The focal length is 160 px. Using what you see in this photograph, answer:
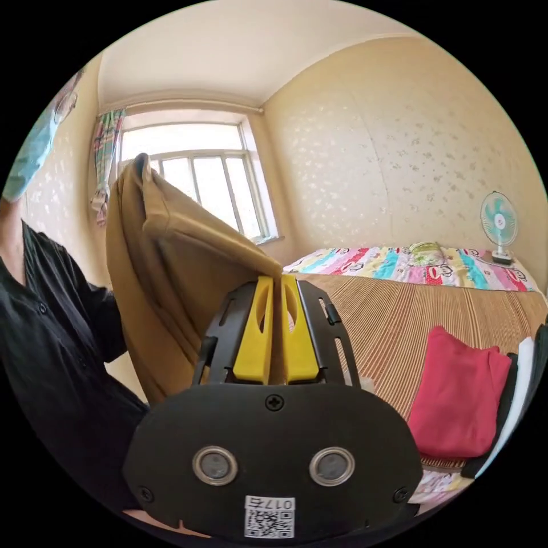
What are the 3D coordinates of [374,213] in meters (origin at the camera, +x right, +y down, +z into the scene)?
(1.149, -0.742, 1.485)

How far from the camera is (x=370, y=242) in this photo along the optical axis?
5.425 ft

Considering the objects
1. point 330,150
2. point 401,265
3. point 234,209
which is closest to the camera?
point 401,265

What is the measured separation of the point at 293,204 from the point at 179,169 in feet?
5.707

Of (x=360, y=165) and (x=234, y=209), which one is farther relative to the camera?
(x=234, y=209)

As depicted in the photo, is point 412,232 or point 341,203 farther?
point 341,203

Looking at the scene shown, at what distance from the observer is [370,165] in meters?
1.263

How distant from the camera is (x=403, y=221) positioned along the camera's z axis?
1.255m

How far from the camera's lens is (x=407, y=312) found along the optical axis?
56.4cm

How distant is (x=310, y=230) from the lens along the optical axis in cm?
227.7

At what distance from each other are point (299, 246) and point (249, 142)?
194.6 cm

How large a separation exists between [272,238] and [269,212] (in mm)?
424

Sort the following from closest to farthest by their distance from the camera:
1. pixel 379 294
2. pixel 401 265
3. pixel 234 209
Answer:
pixel 379 294
pixel 401 265
pixel 234 209

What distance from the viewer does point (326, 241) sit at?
2133mm

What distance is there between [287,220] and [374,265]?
1608mm

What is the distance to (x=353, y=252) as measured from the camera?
1.722 m

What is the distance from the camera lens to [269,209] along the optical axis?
7.477 ft

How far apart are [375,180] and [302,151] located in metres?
1.116

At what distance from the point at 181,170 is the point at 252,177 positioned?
1.090 meters

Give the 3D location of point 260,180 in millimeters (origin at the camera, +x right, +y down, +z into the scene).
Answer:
(-177, -1536, 2194)

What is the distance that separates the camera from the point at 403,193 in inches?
44.98

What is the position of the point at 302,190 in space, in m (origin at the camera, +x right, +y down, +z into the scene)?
(0.455, -1.285, 2.090)

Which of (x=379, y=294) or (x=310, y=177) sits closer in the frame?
(x=379, y=294)
